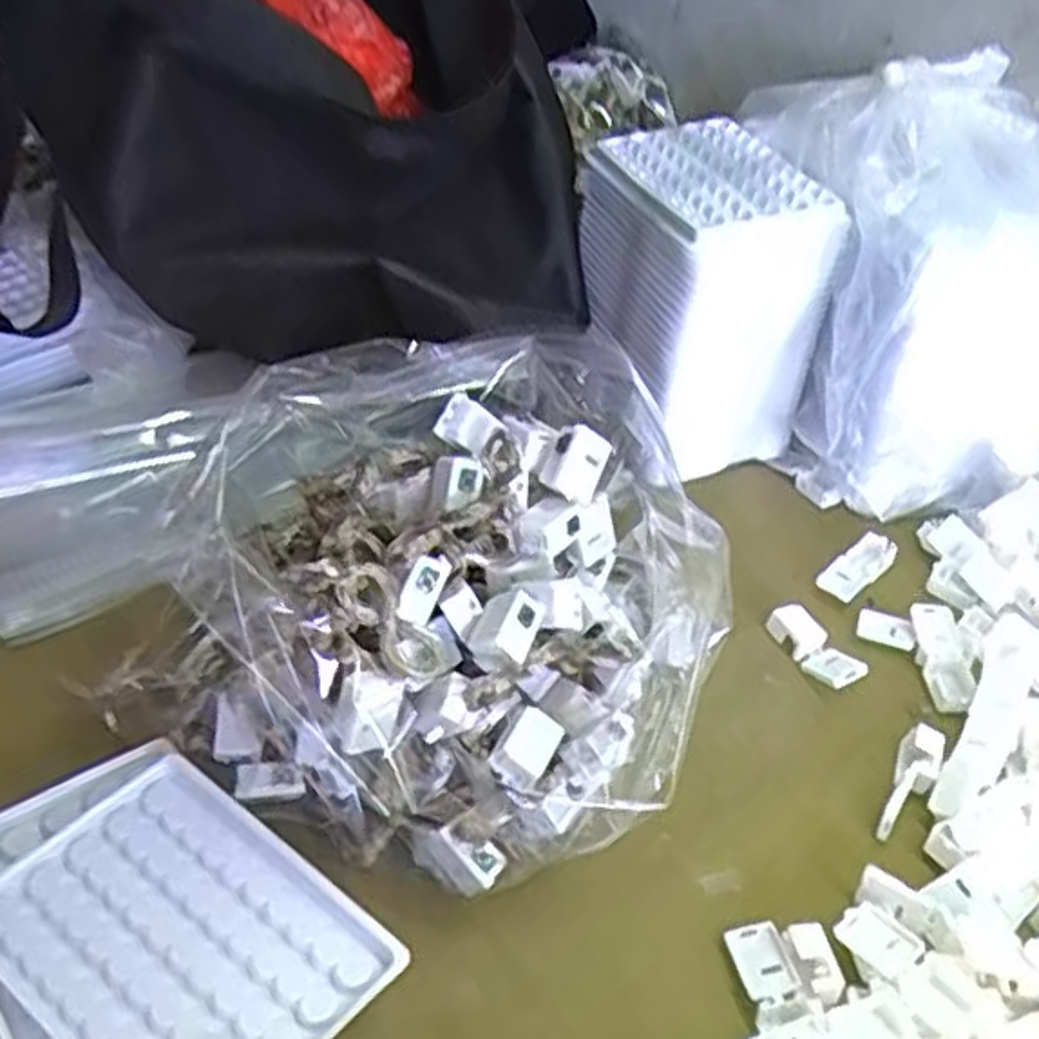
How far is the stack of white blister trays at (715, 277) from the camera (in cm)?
61.0
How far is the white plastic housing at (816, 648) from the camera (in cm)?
51.2
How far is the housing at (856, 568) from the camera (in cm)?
55.9
